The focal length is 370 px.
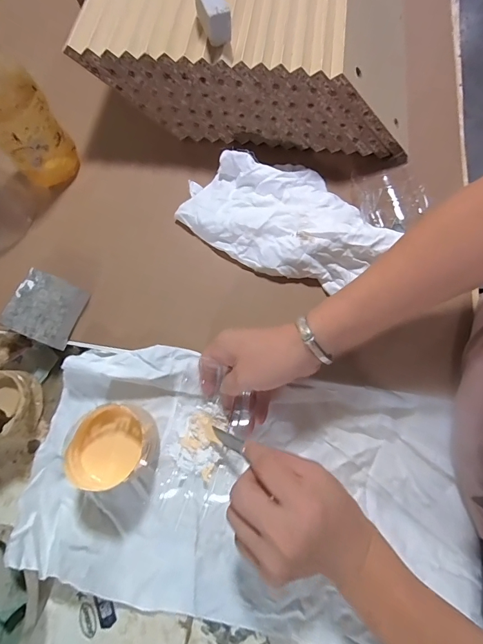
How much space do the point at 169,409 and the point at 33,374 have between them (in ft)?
0.505

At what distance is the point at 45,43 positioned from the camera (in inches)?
22.15

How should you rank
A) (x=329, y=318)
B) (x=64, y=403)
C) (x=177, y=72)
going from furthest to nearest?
(x=64, y=403), (x=177, y=72), (x=329, y=318)

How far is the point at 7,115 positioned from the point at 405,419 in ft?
1.689

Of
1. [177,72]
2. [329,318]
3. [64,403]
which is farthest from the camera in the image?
[64,403]

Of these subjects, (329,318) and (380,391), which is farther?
(380,391)

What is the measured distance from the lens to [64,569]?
1.219 feet

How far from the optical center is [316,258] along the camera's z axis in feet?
1.327

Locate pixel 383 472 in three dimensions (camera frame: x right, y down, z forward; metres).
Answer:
(0.146, 0.146, 0.400)

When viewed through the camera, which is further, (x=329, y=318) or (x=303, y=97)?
(x=303, y=97)

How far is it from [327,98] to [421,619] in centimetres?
46.8

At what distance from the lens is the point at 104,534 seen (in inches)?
15.68

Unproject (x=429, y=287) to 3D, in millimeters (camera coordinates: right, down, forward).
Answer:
(154, -31, 293)

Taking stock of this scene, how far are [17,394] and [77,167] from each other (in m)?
0.278

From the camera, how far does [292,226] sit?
1.312 ft

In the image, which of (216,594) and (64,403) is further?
(64,403)

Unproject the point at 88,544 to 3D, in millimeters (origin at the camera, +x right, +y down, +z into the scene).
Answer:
(-139, 198, 392)

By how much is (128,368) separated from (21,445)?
0.137 meters

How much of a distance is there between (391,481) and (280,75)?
17.20 inches

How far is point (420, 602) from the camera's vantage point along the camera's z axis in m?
0.305

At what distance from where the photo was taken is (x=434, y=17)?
24.97 inches

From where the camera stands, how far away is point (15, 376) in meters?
0.384

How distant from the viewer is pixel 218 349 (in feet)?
1.210
